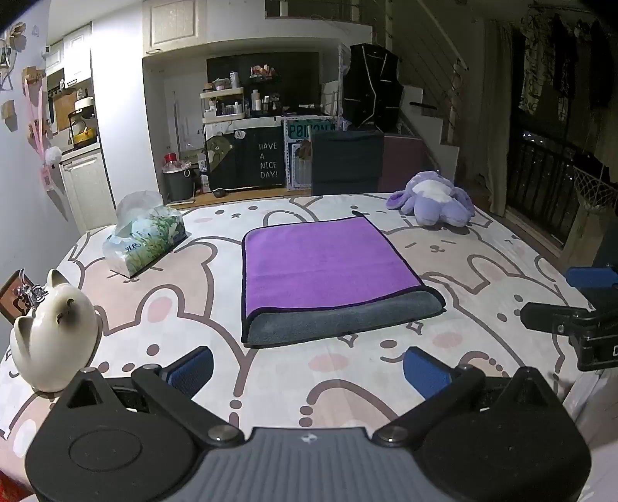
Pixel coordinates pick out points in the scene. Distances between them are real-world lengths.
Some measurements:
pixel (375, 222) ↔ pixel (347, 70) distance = 172 centimeters.
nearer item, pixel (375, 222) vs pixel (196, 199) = Pixel (375, 222).
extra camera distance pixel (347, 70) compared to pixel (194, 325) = 127 centimeters.
